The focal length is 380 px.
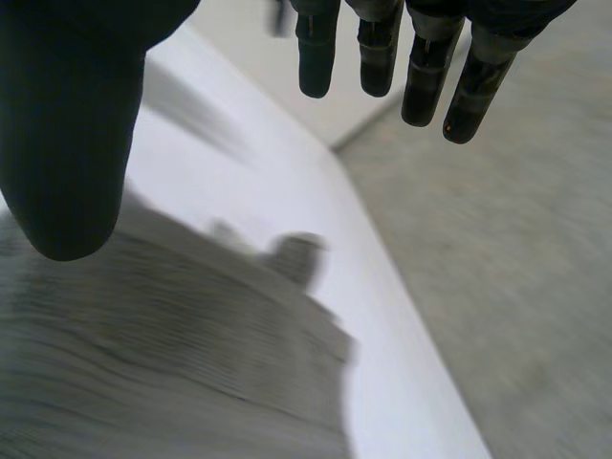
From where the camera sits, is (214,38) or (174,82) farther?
(214,38)

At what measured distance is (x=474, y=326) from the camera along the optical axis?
1.919 feet

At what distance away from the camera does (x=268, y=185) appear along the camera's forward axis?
46.5 centimetres

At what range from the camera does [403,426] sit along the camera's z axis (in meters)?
0.37

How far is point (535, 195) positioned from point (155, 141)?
1.868ft

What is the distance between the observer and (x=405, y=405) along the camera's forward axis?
0.40 meters

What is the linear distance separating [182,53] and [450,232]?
51.1 centimetres

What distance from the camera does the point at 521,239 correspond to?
589 millimetres

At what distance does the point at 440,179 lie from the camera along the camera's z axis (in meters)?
0.71

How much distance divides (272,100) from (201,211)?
1.510ft

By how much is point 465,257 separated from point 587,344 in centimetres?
20.1

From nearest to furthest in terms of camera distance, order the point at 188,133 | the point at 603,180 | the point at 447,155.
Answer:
the point at 188,133, the point at 603,180, the point at 447,155

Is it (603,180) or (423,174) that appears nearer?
(603,180)

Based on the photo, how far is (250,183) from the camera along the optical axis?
1.396 feet

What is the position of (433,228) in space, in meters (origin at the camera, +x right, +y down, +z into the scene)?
(0.238, 0.003, 0.685)

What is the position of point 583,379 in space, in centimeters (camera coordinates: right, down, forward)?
(36.5, 19.9, 48.5)

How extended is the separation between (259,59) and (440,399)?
0.61 meters

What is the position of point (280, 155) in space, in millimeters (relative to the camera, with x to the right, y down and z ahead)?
(-33, -107, 567)

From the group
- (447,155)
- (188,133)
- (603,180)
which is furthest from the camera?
(447,155)

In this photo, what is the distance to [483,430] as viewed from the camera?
0.53 metres

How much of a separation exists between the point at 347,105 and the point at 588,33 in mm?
431

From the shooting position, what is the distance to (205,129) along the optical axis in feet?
1.36
